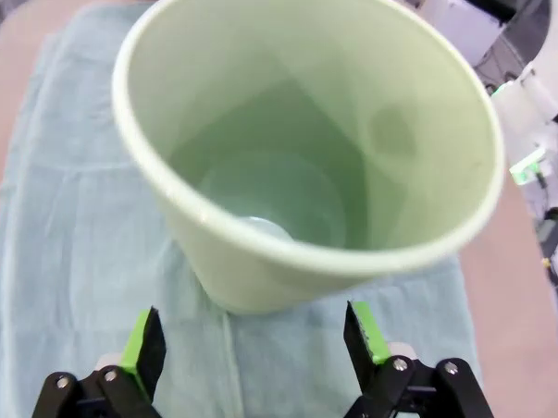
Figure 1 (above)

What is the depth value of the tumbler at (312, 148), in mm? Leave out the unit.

143

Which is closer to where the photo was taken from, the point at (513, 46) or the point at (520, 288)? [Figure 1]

point at (520, 288)

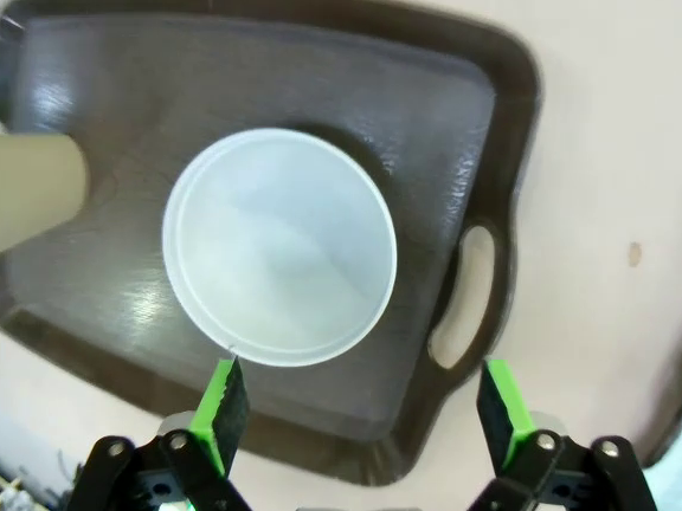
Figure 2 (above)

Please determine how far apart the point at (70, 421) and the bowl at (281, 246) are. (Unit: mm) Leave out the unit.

318

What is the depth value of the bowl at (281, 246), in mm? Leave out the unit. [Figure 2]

238

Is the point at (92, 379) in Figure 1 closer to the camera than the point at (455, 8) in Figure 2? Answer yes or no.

yes

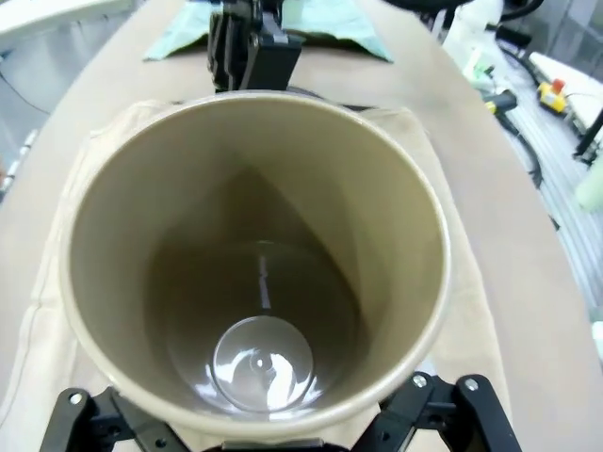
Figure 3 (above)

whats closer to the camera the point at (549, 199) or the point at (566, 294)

point at (566, 294)

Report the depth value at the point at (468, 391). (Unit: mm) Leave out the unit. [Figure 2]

262

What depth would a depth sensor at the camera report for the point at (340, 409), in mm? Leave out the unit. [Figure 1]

180

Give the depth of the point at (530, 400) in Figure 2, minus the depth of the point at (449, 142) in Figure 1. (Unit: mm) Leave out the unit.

172

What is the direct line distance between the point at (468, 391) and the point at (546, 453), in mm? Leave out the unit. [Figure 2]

183

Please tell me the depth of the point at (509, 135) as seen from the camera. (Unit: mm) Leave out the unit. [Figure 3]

633

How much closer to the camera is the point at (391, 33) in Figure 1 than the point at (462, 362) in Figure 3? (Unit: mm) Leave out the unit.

113

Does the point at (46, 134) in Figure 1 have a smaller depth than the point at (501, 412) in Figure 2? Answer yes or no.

no

